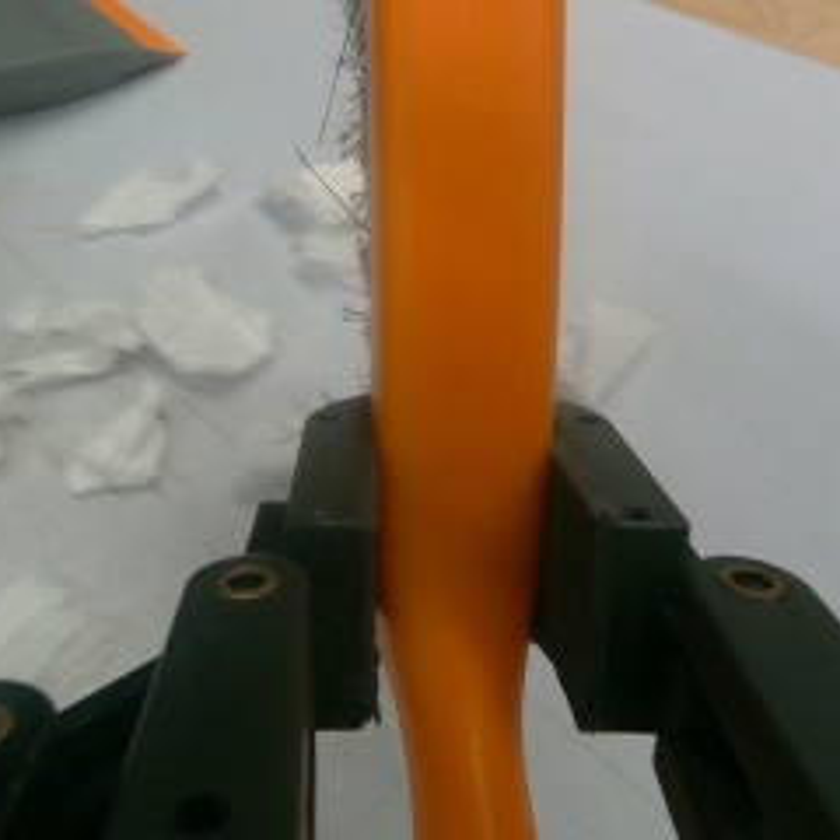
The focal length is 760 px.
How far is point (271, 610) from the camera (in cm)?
6.7
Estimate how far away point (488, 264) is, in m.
0.086
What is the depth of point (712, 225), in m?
0.280
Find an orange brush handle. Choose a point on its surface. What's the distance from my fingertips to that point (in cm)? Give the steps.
Where the fingertips would meet: pixel (443, 463), depth ≈ 11.2 cm
Orange brush handle: pixel (463, 54), depth ≈ 8.2 cm
Forward = object depth - fingertip depth = 8.2 - 11.2 = -3.0 cm
Right of the fingertips ≈ 0.0 cm
Down from the fingertips ≈ -4.6 cm
Straight-line distance = √(forward² + right² + down²) = √((-3.0)² + 0.0² + (-4.6)²) = 5.5 cm
